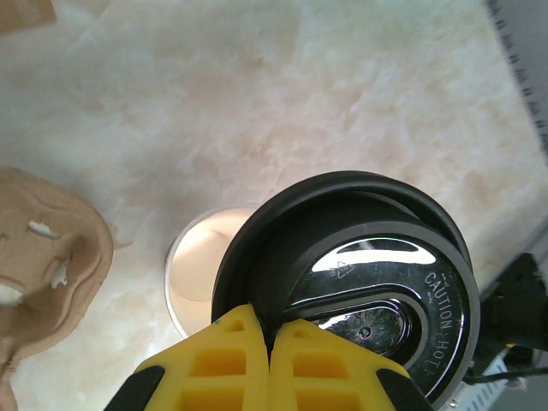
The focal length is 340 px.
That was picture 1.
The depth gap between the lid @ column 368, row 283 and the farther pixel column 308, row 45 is 258 mm.
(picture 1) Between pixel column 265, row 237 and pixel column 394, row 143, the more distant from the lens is pixel column 394, row 143.
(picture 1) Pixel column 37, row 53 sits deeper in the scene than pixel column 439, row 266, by 156 mm.
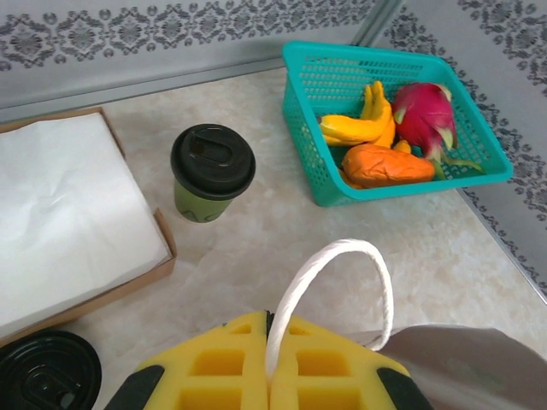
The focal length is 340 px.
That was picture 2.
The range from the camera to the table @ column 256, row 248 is 444 mm.
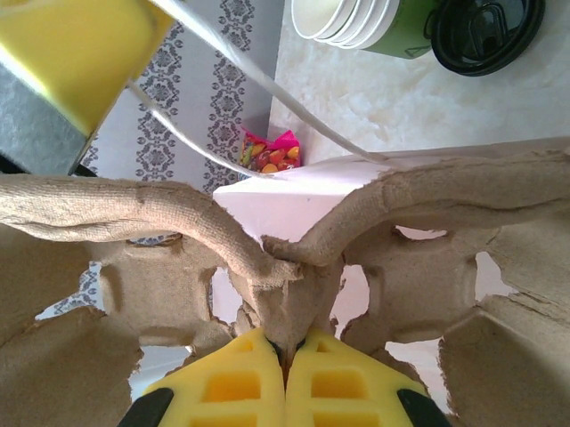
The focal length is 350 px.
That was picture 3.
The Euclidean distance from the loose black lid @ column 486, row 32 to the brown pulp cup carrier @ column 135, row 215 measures 371 mm.
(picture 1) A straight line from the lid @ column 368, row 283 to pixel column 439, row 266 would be 22 mm long.
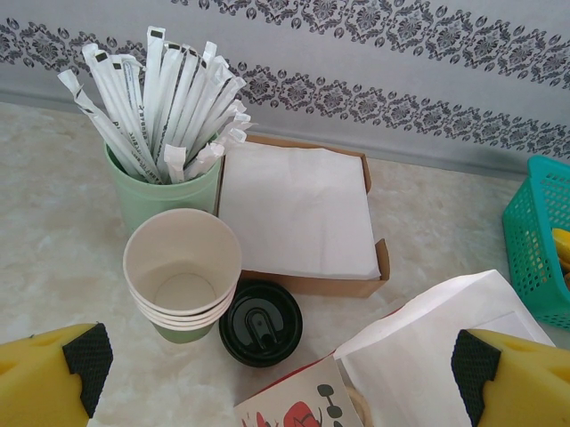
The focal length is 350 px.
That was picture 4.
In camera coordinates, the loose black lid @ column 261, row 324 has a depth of 390 mm.
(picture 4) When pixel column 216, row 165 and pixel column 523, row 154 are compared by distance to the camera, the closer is pixel column 216, row 165.
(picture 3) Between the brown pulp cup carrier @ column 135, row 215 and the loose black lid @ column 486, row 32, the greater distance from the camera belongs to the loose black lid.
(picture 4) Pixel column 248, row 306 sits 395 mm from the camera.
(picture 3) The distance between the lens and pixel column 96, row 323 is 120 mm.
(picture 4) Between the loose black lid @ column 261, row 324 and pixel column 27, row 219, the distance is 305 mm.
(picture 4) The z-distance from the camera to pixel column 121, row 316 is 380 mm.
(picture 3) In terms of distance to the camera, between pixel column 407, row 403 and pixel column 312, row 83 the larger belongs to pixel column 312, row 83.
